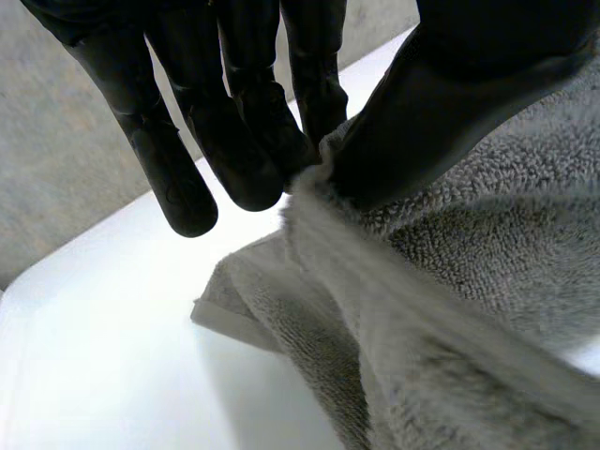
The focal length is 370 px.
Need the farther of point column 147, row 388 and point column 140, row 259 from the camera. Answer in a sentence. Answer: I think point column 140, row 259.
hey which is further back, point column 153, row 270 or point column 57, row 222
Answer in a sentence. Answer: Point column 57, row 222 lies farther out.
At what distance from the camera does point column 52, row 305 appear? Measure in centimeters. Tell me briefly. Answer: About 47.5 cm from the camera.
